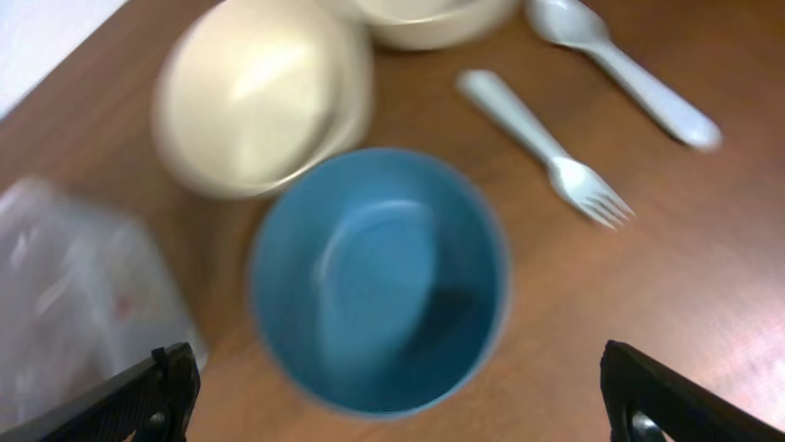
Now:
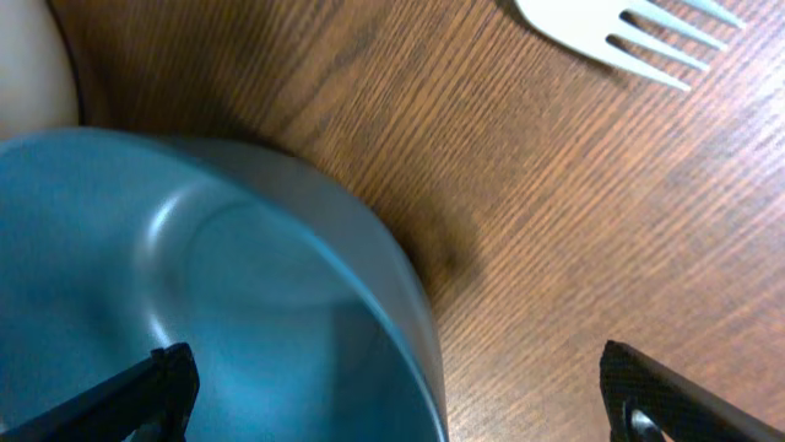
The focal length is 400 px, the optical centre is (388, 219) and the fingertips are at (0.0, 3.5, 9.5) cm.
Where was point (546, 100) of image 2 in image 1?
[560, 223]
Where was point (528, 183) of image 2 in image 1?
[547, 255]
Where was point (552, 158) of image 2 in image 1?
[559, 246]
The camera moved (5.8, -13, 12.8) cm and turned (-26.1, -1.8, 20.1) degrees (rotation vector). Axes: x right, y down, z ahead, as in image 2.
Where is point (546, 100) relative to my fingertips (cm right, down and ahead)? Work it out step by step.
In image 1: (560, 223)
Lens distortion: small
Corrected for the turn = (560, 223) rotated by (26.1, 1.8, -20.1) degrees = (556, -46)
Disparity in y = -46 - 100 = -146 px
Pixels from centre = -46 - 219 = -265 px
Depth = (focal length * move down - pixels from centre * move ahead) / disparity = (400 * (-13) - (-265) * 12.8) / (-146) = (-5200 - (-3392)) / (-146) = -1808 / (-146) = 12.4 cm
Right of the camera = (x - centre x) * depth / focal length = (546 - 388) * 12.4 / 400 = 4.9 cm
Down from the camera = (y - centre y) * depth / focal length = (100 - 219) * 12.4 / 400 = -3.7 cm
From the fingertips = (right, down, depth) - fingertips = (4.9, -3.7, 12.4) - (0.0, 3.5, 9.5) = (4.9, -7.2, 2.9) cm
Is that point where the fingertips would close? no
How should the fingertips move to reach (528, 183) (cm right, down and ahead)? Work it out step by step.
In image 1: (547, 255)
Lens distortion: small
Corrected for the turn = (547, 255) rotated by (26.1, 1.8, -20.1) degrees = (547, 0)
Disparity in y = 0 - 183 = -183 px
Pixels from centre = 0 - 219 = -219 px
Depth = (focal length * move down - pixels from centre * move ahead) / disparity = (400 * (-13) - (-219) * 12.8) / (-183) = (-5200 - (-2803.2)) / (-183) = -2396.8 / (-183) = 13.1 cm
Right of the camera = (x - centre x) * depth / focal length = (528 - 388) * 13.1 / 400 = 4.6 cm
Down from the camera = (y - centre y) * depth / focal length = (183 - 219) * 13.1 / 400 = -1.2 cm
From the fingertips = (right, down, depth) - fingertips = (4.6, -1.2, 13.1) - (0.0, 3.5, 9.5) = (4.6, -4.7, 3.6) cm
Is that point where the fingertips would close? no
